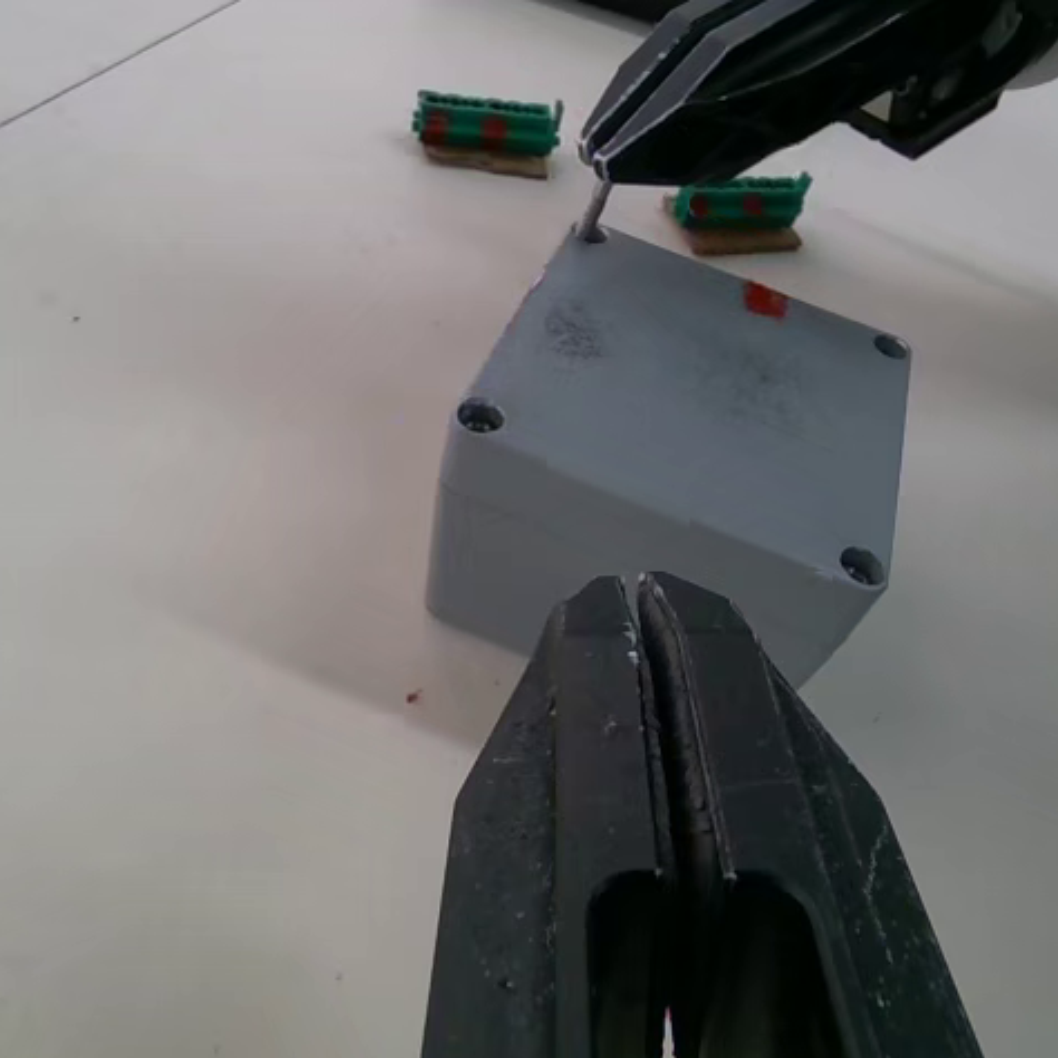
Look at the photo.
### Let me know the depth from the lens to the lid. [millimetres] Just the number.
147

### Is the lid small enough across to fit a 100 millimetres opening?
Yes.

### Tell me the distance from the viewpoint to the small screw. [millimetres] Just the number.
156

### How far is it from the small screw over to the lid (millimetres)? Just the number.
38

